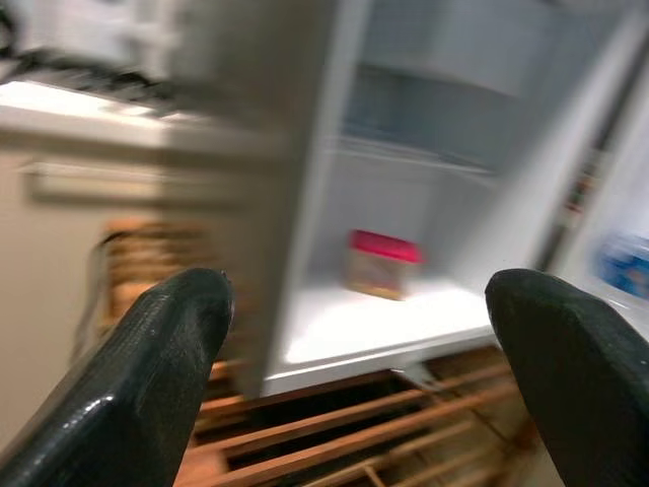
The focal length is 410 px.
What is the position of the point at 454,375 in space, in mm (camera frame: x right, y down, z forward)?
(155, 161, 503)

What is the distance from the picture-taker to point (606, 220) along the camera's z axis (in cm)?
41.4

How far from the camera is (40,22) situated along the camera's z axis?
0.83 m

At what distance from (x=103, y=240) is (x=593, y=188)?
2.208ft

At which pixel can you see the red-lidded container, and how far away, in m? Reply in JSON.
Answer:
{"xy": [384, 262], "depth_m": 0.525}

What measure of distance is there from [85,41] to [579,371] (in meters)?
1.01

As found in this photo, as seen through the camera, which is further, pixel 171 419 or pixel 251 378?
pixel 251 378

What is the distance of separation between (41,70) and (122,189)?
1.123 ft

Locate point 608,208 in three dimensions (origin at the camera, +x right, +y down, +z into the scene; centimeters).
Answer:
(28.3, -3.6, 41.3)

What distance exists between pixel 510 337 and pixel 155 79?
1.00 metres

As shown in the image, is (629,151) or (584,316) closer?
(584,316)

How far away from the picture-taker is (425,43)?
1.435 feet

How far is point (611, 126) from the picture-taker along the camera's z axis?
0.45 meters

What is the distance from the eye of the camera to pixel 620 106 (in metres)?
0.45

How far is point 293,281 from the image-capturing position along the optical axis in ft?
1.14

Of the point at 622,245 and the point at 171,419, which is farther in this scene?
the point at 622,245

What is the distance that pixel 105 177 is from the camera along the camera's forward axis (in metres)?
0.64

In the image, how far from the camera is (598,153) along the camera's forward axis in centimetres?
46.3
